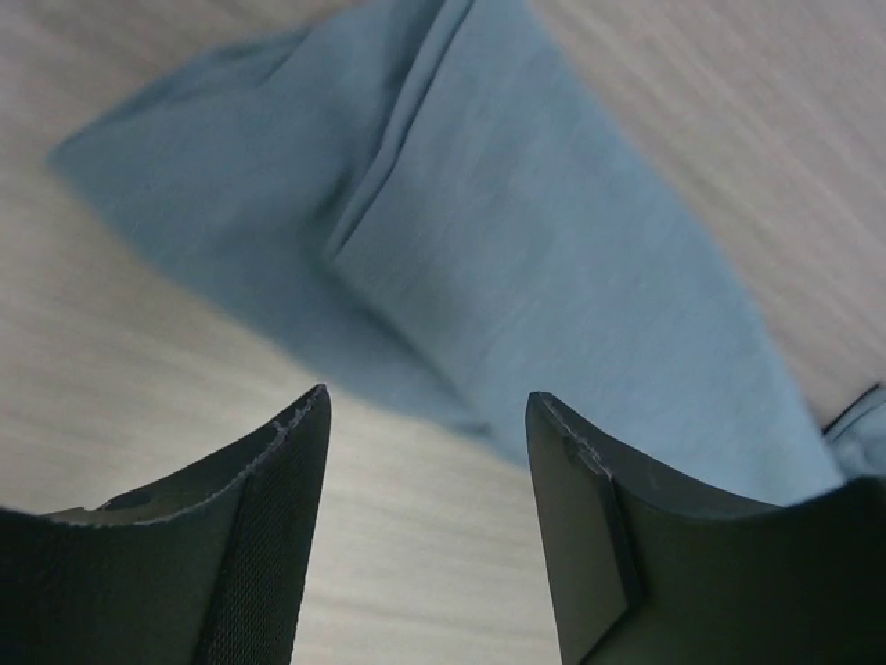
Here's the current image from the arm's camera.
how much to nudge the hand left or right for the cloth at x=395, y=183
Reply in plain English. Compared with the fingertips, the cloth at x=395, y=183 sits off to the side by 13 millimeters to the left.
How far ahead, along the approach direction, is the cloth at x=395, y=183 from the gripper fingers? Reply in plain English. In the pointing direction, the distance still to close between the jaws and the cloth at x=395, y=183 is 76 millimeters.
